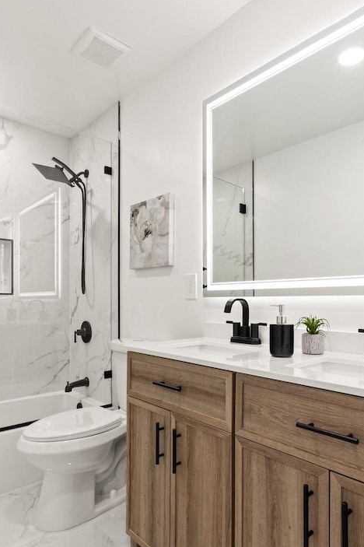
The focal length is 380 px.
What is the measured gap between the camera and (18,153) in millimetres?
2606

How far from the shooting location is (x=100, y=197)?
2666 mm

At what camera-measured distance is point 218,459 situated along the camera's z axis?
111cm

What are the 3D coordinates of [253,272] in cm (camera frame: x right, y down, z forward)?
(32, 0, 166)

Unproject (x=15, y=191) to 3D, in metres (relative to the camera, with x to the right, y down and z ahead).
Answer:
(-1.04, -0.50, 2.51)

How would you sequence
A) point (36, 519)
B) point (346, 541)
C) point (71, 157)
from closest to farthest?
point (346, 541), point (36, 519), point (71, 157)

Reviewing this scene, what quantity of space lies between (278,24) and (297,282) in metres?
1.08

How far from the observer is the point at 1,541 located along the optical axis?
1.68m

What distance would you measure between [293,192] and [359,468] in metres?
1.09

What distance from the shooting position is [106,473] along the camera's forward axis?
2019 mm

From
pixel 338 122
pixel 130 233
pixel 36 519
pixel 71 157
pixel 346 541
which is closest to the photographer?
pixel 346 541

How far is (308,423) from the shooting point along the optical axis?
0.87m

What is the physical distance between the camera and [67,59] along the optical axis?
7.34ft

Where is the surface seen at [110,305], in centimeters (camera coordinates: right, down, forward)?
(-47, 22, 252)

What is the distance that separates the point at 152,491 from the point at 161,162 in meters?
1.67

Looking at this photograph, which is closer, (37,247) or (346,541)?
(346,541)

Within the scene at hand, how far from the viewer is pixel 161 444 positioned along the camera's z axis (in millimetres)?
1342

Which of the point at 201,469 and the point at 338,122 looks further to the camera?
the point at 338,122

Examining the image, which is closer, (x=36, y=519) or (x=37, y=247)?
(x=36, y=519)

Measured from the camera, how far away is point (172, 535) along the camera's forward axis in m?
1.26

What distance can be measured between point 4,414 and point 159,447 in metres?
1.43

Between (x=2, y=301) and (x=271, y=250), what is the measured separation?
1725 mm

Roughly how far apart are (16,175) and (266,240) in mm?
1741
